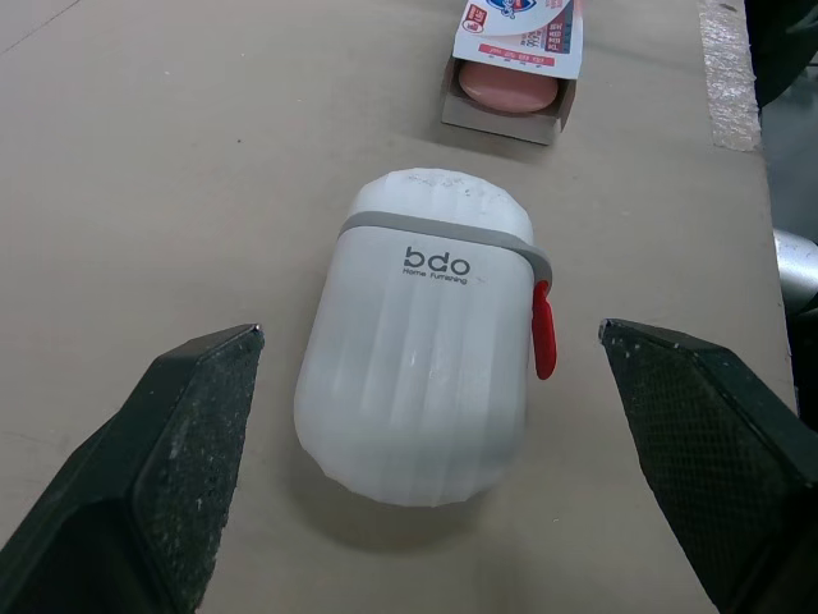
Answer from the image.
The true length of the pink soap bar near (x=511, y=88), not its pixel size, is 4.4 centimetres.
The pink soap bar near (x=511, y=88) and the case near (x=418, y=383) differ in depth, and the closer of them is the case.
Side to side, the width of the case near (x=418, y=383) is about 7.0 centimetres.
